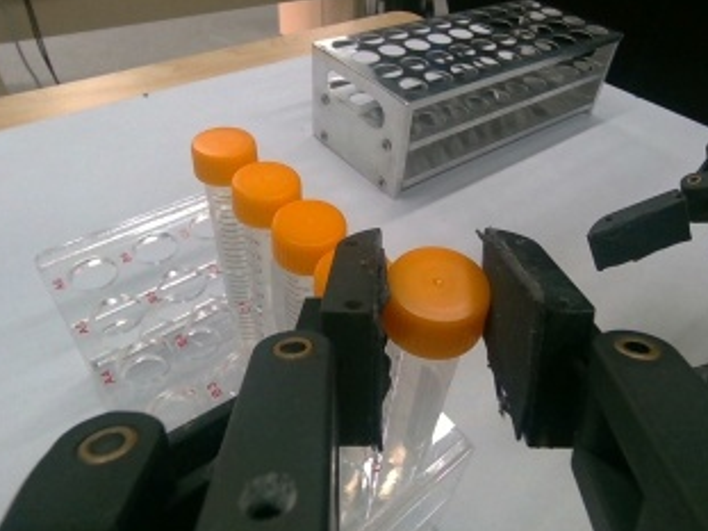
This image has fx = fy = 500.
[request] Depth reading at point (643, 311), in inches? A rough figure will do. Leave out the unit.
[reply] 11
[request] Looking at this photo, what's the depth of point (262, 149), in inches? A rough figure will do. Leave out the unit.
[reply] 15
[request] In terms of distance from the camera, does point (597, 201) exceed point (702, 210)?
[reply] Yep
[request] How far does point (294, 270) lie from the point of view of this shot, in inches? A rough figure will do. Leave out the unit.
[reply] 5
